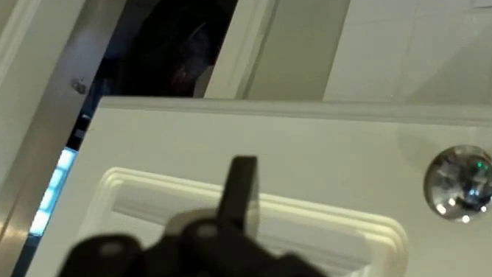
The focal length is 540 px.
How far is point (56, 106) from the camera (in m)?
2.979
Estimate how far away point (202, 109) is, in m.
0.361
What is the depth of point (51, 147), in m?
2.991
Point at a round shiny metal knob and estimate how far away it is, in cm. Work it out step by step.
Position in the image: (461, 177)
Edges: (440, 154), (483, 212)
Span in pixels = √((483 - 440)² + (212 - 154)²) = 72 px
True span ≈ 2.9 cm
Distance = focal length × true span / span in pixels = 540 × 2.9 / 72 = 21.8 cm
